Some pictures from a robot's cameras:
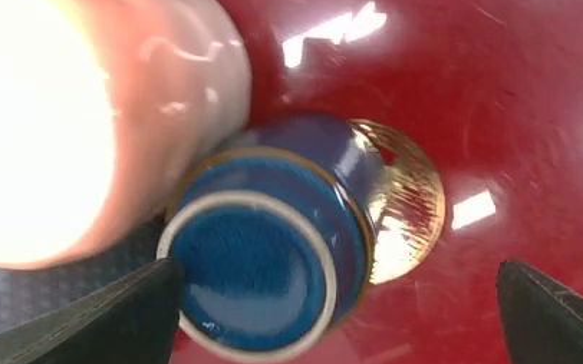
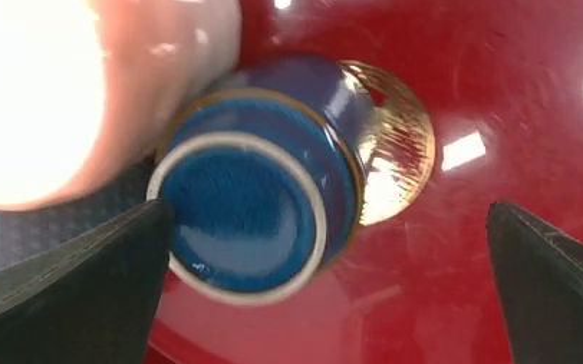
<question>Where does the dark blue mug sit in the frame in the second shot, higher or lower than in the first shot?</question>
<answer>Higher.</answer>
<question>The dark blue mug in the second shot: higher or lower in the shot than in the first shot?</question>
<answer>Higher.</answer>
